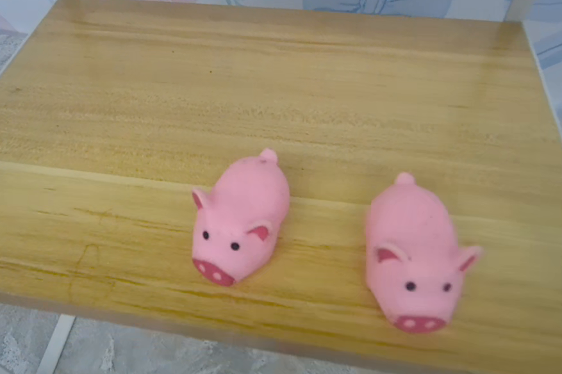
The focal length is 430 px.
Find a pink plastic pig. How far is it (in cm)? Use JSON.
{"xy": [241, 209], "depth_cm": 15.1}
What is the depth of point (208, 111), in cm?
21.8
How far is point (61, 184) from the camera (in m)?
0.20
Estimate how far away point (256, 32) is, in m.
0.26
